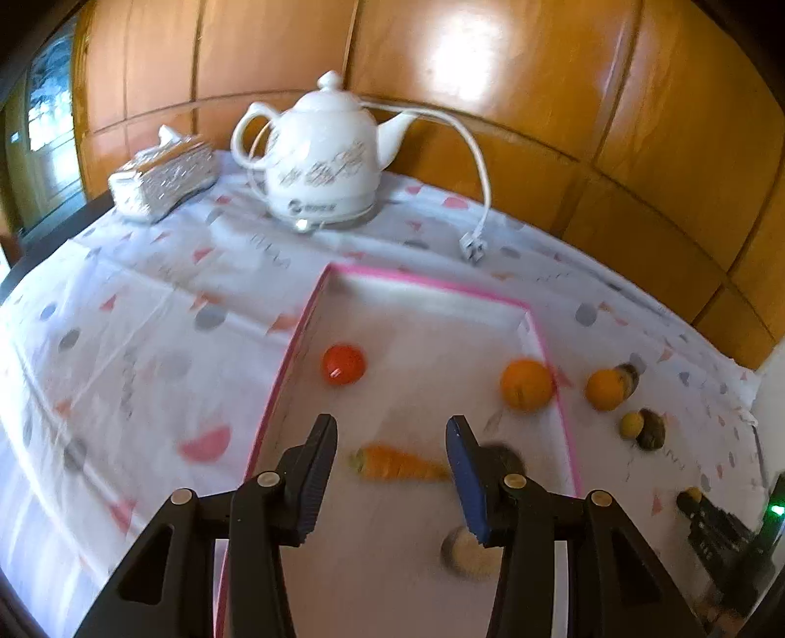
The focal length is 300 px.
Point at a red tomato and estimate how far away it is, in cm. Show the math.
Location: (342, 363)
Edges: (321, 366), (366, 364)
Apparent size = sqrt((366 - 321)^2 + (366 - 364)^2) = 45 px
True size: about 3.0 cm
Distance from the camera = focal length * true size / apparent size = 300 * 3.0 / 45 = 20.0 cm
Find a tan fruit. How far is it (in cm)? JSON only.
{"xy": [466, 552], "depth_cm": 11.8}
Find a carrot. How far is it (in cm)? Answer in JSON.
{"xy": [398, 464], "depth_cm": 15.4}
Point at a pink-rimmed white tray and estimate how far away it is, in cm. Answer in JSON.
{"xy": [432, 282], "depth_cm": 25.6}
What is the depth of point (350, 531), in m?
0.138
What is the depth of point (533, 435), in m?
0.196
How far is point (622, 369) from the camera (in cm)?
23.5
